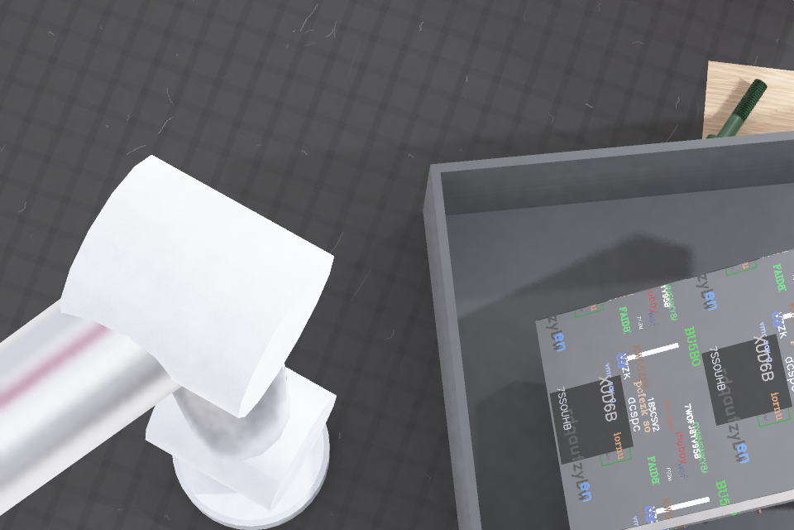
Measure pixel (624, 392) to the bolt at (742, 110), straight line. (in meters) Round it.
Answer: 0.3
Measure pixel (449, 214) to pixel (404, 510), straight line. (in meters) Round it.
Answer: 0.2
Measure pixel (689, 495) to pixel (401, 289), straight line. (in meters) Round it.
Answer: 0.3
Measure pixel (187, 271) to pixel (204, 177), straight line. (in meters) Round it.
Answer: 0.6
